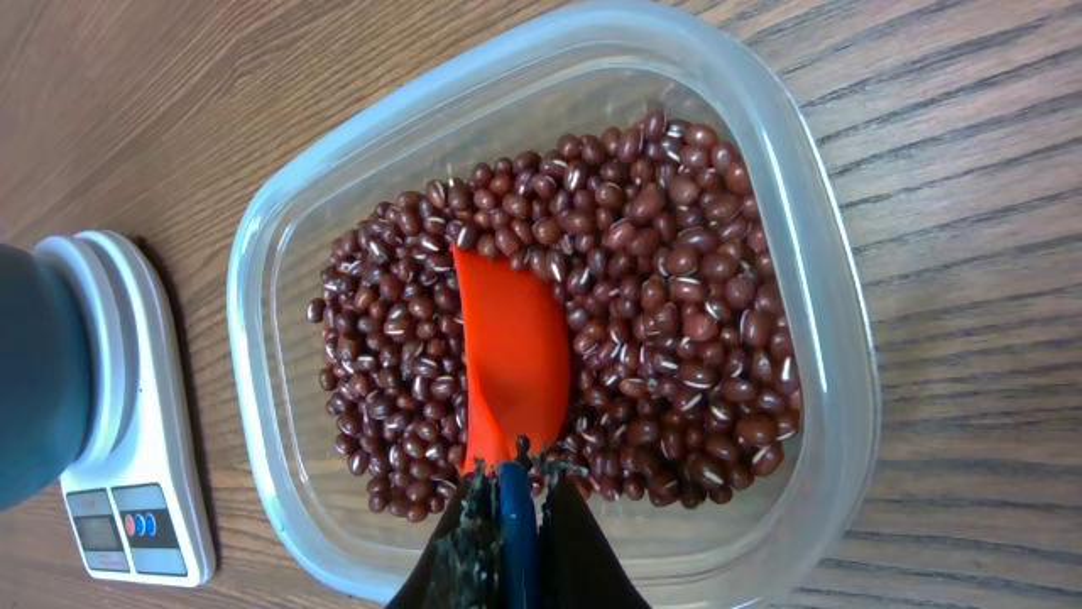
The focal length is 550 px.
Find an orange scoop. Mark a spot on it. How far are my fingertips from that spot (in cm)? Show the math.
Where the fingertips would meet: pixel (535, 504), depth ≈ 9.5 cm
Orange scoop: pixel (513, 315), depth ≈ 13.2 cm
Forward = object depth - fingertip depth = 13.2 - 9.5 = 3.7 cm
Right of the fingertips ≈ -0.5 cm
Down from the fingertips ≈ -3.2 cm
Total distance = sqrt(forward^2 + right^2 + down^2) = sqrt(3.7^2 + (-0.5)^2 + (-3.2)^2) = 4.9 cm
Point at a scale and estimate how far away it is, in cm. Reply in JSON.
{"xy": [129, 482], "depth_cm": 32.1}
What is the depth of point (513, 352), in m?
0.129
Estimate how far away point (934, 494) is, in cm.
13.3
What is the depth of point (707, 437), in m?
0.117
